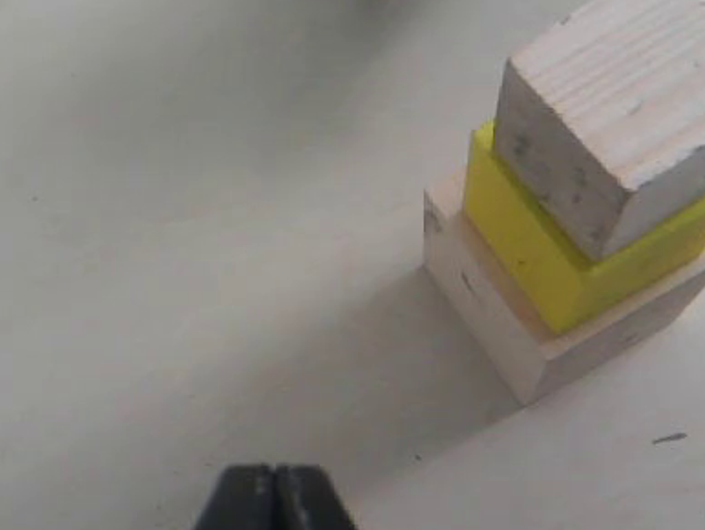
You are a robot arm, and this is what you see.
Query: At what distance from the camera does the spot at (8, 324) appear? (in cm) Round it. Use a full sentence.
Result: The spot at (8, 324) lies at roughly 43 cm from the camera.
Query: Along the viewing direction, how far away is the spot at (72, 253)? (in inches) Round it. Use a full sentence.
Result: The spot at (72, 253) has a depth from the camera of 17 in.
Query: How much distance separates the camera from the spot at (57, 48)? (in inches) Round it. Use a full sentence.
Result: From where the picture was taken, the spot at (57, 48) is about 19 in away.
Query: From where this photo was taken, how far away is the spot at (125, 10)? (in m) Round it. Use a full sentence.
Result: The distance from the camera to the spot at (125, 10) is 0.50 m.
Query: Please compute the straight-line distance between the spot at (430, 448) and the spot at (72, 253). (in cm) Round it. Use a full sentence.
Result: The spot at (430, 448) and the spot at (72, 253) are 20 cm apart.
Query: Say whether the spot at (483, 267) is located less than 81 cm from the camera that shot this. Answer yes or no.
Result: yes
